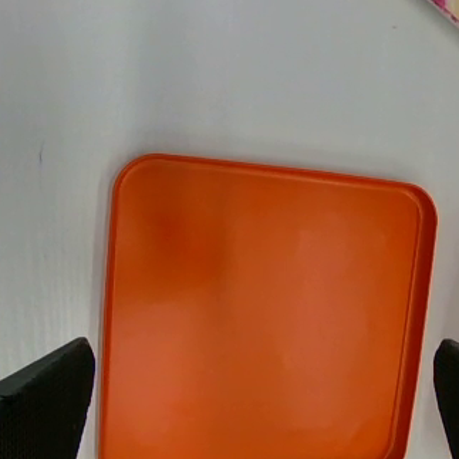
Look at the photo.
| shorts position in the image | No shorts in this image. |
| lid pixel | (247, 228) |
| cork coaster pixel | No cork coaster in view. |
